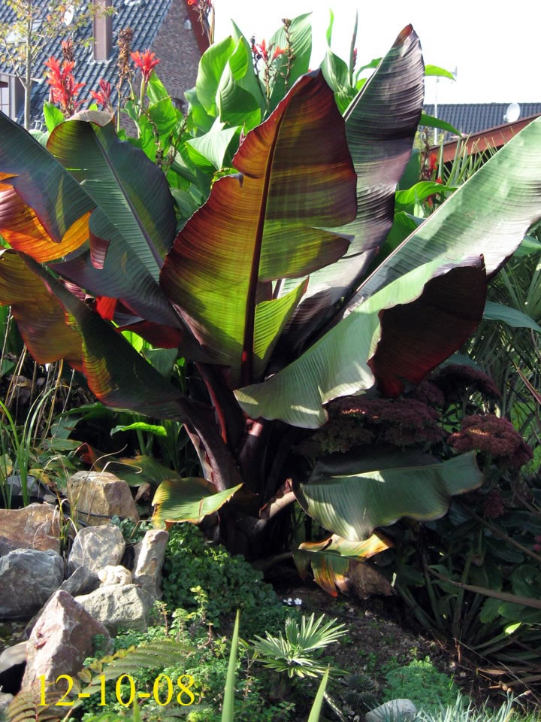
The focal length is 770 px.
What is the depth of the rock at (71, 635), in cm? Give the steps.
Opposite edges: (90, 615), (21, 690)
Real size ≈ 30.7 cm
Apparent size = √((90 − 21)² + (690 − 615)²) = 102 px
Depth = focal length × real size ÷ apparent size = 770 × 30.7 ÷ 102 = 231.8 cm
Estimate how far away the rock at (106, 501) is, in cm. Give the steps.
Opposite edges: (68, 499), (134, 499)
Real size ≈ 27.3 cm
Apparent size = 134 − 68 = 66 px
Depth = focal length × real size ÷ apparent size = 770 × 27.3 ÷ 66 = 318.5 cm
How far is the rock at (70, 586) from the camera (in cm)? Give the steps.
Opposite edges: (24, 630), (96, 574)
Real size ≈ 33.1 cm
Apparent size = √((96 − 24)² + (630 − 574)²) = 91 px
Depth = focal length × real size ÷ apparent size = 770 × 33.1 ÷ 91 = 280.1 cm
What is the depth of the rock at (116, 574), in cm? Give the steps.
Opposite edges: (97, 576), (131, 574)
Real size ≈ 12.3 cm
Apparent size = √((131 − 97)² + (576 − 574)²) = 34 px
Depth = focal length × real size ÷ apparent size = 770 × 12.3 ÷ 34 = 278.6 cm
